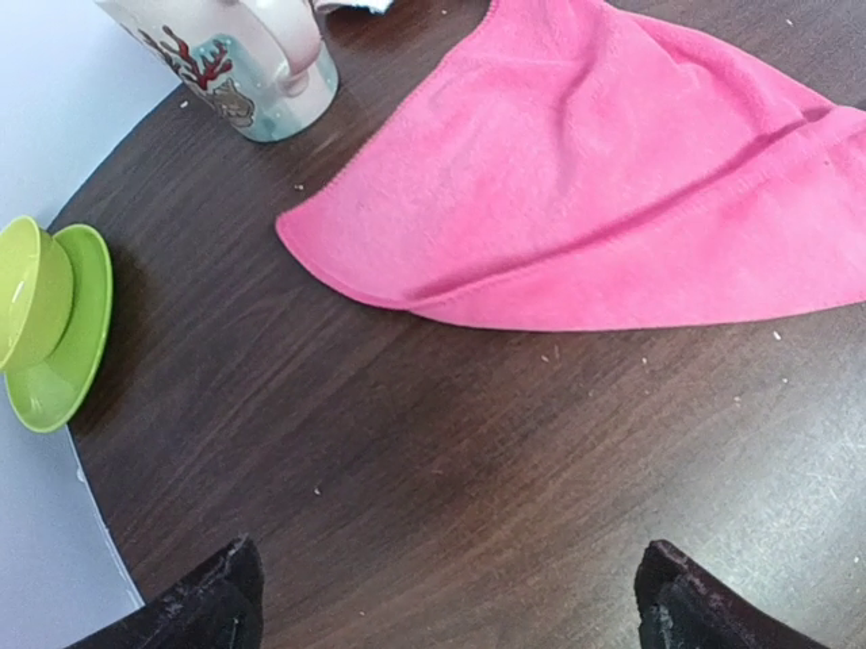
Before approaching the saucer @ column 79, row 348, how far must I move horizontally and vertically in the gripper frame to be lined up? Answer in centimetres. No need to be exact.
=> You'd move 26cm left and 2cm down.
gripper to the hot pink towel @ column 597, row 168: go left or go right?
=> My answer: right.
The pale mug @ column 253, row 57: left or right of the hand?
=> My answer: left.
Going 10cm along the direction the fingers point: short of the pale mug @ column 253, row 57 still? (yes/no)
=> Yes
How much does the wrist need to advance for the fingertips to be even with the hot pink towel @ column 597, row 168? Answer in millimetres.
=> 165mm.
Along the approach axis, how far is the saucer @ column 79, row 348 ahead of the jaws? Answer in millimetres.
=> 155mm.
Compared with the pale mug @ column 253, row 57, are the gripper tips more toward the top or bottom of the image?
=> The gripper tips are closer to the bottom edge than the pale mug @ column 253, row 57.
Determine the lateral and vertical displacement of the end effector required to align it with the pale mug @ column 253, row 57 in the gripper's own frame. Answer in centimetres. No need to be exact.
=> Shift 10cm left and 14cm up.
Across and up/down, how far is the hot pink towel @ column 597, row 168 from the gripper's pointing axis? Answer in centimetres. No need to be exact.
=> Move 7cm right and 8cm up.
